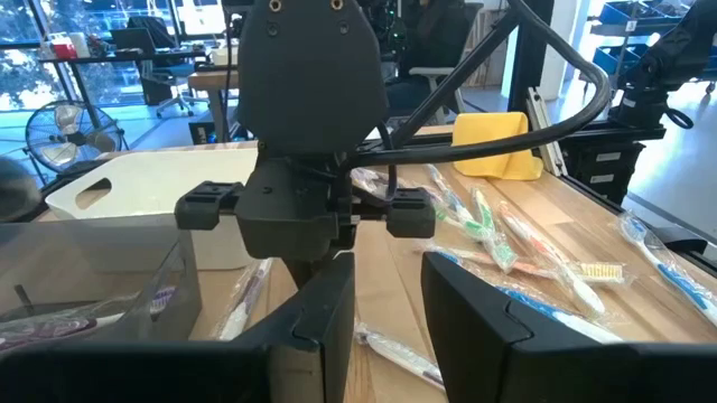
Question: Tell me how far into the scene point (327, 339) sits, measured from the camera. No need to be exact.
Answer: 6 centimeters

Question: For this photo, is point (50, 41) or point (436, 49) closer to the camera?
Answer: point (436, 49)

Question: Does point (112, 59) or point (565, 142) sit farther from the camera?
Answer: point (112, 59)

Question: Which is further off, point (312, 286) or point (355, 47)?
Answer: point (355, 47)

